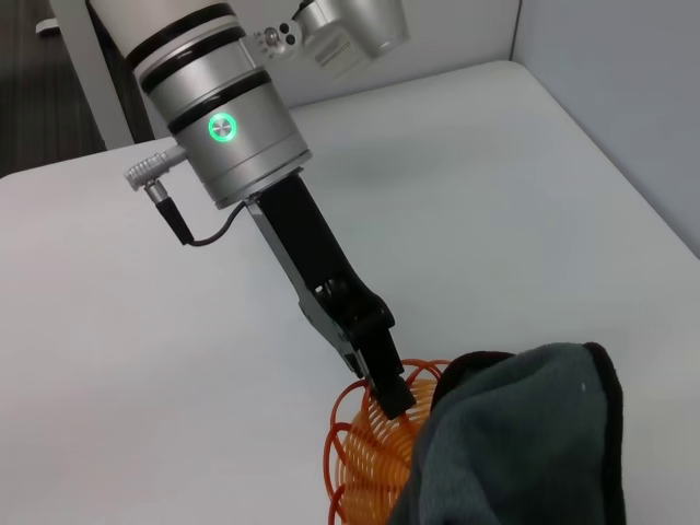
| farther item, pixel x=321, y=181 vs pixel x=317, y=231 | pixel x=321, y=181 |
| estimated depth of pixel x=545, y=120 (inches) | 22.7 |
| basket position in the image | x=366, y=447 |
